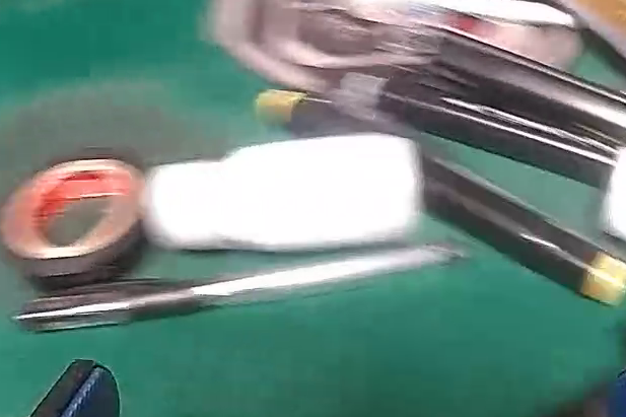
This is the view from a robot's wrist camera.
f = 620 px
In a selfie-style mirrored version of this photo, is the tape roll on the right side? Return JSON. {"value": "yes"}
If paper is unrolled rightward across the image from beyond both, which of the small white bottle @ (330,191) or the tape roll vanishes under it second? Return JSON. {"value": "the small white bottle"}
